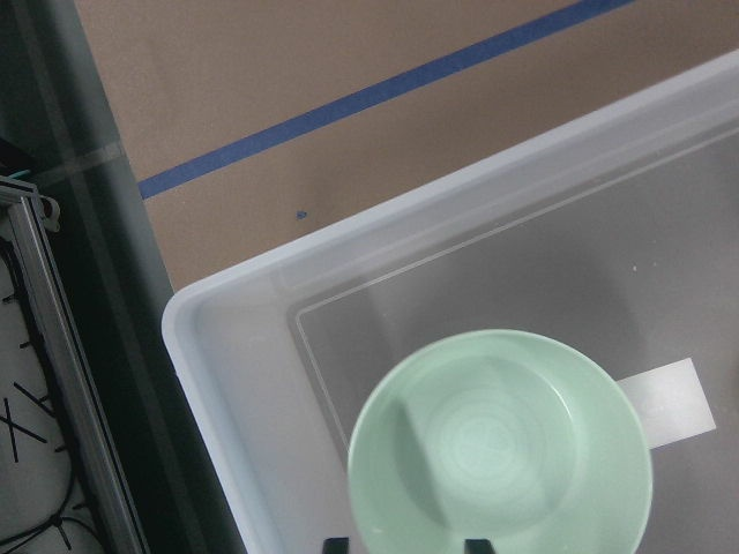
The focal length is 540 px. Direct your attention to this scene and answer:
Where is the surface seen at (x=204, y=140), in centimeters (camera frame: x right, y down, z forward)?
(-8.7, -7.4, 28.4)

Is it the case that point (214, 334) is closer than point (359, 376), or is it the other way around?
point (214, 334)

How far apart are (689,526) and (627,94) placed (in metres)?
0.21

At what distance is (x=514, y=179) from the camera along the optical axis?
0.26 metres

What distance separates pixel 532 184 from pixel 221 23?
0.18 metres

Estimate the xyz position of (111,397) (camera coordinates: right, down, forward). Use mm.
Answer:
(-557, 253, 1155)

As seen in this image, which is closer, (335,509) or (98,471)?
(335,509)

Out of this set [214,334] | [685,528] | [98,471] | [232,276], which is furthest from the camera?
[98,471]

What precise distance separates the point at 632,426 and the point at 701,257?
0.319ft

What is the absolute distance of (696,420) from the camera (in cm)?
25.0

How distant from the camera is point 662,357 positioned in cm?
25.3

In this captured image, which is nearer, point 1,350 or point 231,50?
point 231,50

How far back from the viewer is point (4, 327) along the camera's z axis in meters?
1.09

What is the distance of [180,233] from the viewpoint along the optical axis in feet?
0.94

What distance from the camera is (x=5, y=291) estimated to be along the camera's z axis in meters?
1.09

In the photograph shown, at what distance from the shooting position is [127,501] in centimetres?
108.5

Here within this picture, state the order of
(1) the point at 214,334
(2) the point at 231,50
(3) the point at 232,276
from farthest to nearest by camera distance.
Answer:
(2) the point at 231,50, (1) the point at 214,334, (3) the point at 232,276

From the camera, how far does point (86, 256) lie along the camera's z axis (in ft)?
3.86

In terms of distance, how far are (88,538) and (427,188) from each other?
47.37 inches

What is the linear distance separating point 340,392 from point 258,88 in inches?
6.44

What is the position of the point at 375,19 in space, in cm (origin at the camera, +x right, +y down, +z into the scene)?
(0.3, -13.3, 27.3)

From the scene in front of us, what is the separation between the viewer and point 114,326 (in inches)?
45.69

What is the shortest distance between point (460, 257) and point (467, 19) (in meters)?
0.12
